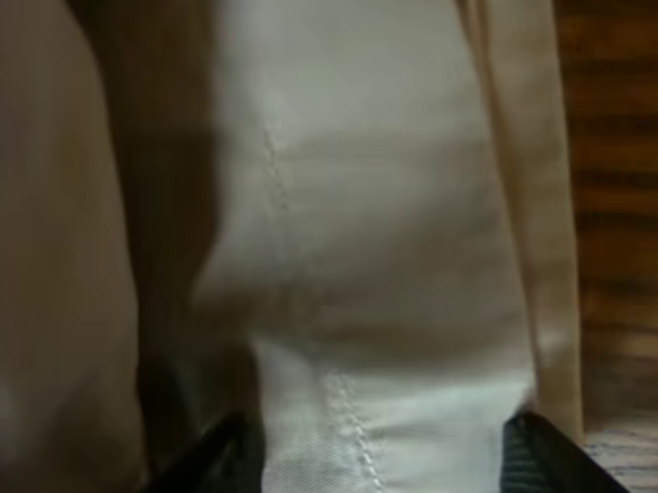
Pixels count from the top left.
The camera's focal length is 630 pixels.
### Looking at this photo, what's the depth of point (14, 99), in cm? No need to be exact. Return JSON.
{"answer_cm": 7}

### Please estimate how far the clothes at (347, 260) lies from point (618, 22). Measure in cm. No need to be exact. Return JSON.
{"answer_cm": 4}

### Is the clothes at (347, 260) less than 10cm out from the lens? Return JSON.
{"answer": true}

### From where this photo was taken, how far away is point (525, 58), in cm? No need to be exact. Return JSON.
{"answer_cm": 7}

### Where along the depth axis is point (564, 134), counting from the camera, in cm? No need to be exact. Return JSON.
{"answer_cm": 7}

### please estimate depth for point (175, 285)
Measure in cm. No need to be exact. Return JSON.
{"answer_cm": 9}

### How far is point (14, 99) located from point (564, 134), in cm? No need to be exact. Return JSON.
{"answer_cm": 6}

